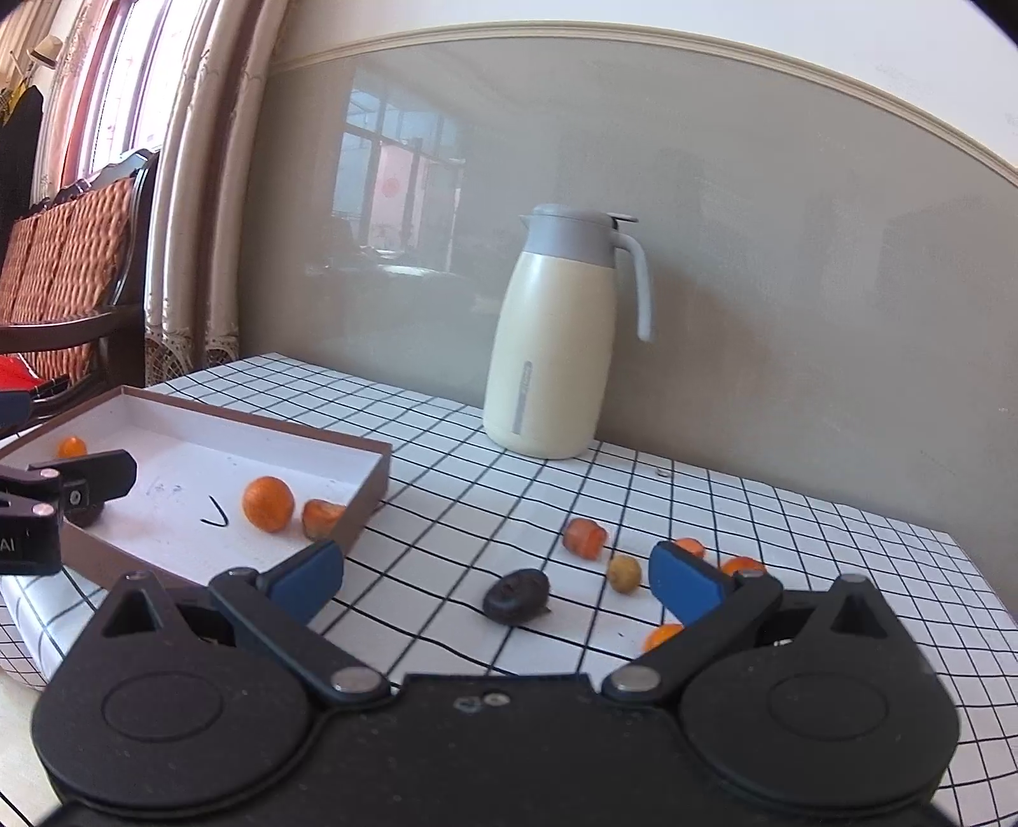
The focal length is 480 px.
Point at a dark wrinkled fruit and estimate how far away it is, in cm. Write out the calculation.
Location: (516, 593)
Edges: (483, 615), (549, 582)
Size in the image = sqrt((549 - 483)^2 + (615 - 582)^2) = 74 px
Real size ≈ 4.5 cm
Distance = focal length * real size / size in the image = 480 * 4.5 / 74 = 29.2 cm
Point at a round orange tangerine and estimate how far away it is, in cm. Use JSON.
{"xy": [268, 503], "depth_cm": 30.7}
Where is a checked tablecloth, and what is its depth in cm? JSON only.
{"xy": [446, 458], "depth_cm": 49.4}
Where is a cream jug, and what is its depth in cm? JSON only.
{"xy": [560, 344], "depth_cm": 47.8}
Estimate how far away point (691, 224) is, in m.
0.511
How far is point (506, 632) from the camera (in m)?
0.277
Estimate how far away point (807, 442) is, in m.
0.527
